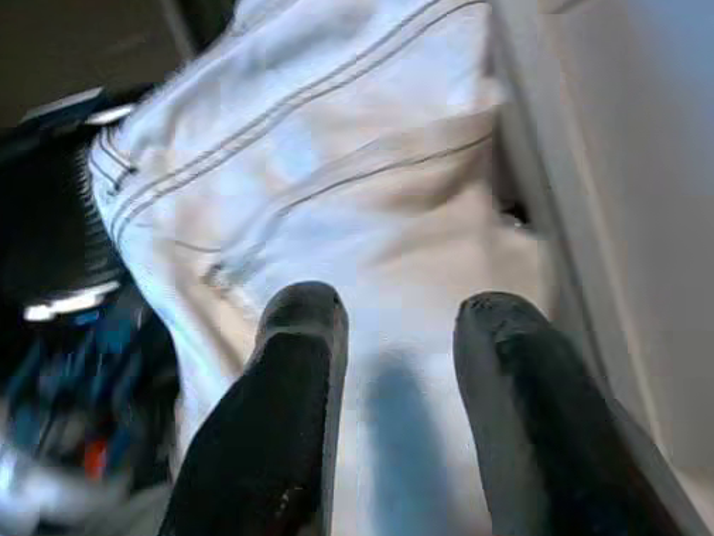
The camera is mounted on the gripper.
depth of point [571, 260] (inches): 13.9
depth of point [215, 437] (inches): 2.5
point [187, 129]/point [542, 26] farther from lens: point [542, 26]
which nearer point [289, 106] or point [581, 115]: point [289, 106]
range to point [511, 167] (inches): 14.5
